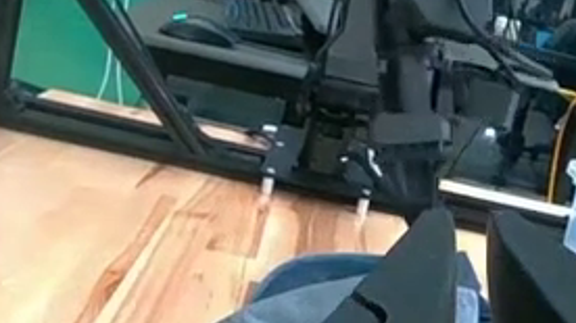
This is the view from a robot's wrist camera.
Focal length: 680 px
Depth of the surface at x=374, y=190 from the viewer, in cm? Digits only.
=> 77.9
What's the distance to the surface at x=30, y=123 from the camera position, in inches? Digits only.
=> 30.9
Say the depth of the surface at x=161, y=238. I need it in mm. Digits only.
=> 605
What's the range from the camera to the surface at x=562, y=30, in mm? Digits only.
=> 3752
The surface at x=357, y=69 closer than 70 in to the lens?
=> Yep
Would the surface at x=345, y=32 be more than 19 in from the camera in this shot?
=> Yep
